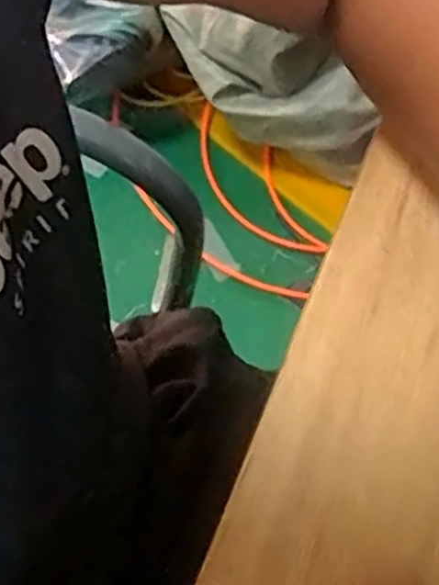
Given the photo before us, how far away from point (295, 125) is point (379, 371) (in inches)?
34.60

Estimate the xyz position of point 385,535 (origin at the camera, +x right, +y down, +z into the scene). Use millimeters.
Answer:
(67, 97, 252)

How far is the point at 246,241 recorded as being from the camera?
115.9 centimetres

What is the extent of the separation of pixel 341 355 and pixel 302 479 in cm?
5.7

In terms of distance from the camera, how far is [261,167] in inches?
48.64

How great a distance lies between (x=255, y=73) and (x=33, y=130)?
87.8cm

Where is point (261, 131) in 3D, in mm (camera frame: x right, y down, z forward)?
(70, -246, 1144)

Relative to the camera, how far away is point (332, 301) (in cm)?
30.2

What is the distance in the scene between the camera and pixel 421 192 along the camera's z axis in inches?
12.63

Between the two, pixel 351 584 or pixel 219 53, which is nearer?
pixel 351 584

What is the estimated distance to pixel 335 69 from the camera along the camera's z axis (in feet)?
3.414

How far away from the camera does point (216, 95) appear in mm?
1109

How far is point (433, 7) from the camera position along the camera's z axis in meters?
0.262

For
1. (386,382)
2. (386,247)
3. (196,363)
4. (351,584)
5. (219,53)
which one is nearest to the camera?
(351,584)

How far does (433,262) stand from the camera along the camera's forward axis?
306mm

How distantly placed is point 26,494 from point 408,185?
0.256 metres

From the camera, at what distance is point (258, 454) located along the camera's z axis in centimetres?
27.2

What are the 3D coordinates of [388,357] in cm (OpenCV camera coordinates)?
(7.3, 2.9, 28.6)

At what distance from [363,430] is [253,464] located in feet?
0.159

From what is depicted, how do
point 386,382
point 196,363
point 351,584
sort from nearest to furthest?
point 351,584 < point 386,382 < point 196,363

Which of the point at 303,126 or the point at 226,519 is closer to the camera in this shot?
the point at 226,519

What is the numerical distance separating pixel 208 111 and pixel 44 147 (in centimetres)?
100.3

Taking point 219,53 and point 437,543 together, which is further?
point 219,53
